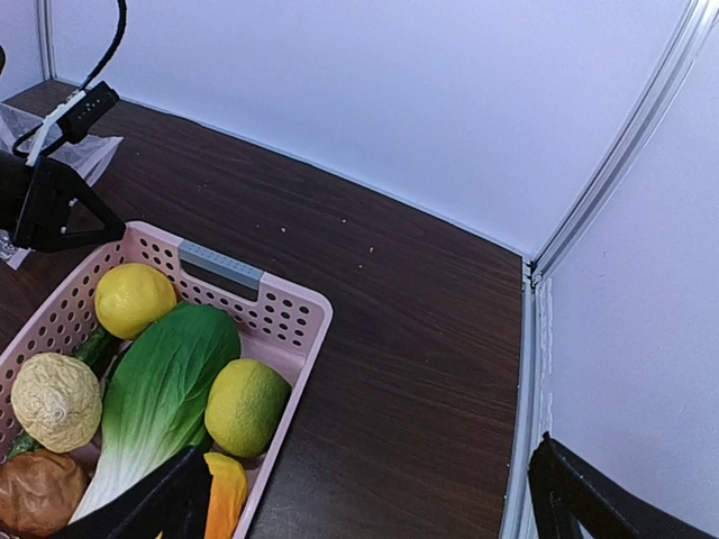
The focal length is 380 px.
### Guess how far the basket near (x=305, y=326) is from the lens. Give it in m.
0.313 m

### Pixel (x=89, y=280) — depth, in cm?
26.2 cm

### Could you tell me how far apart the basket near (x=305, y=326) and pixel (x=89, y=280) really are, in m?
0.192 m

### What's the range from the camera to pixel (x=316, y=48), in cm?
49.0 cm

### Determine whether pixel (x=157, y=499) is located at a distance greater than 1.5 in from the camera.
Yes

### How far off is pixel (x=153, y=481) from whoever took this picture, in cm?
6.9 cm

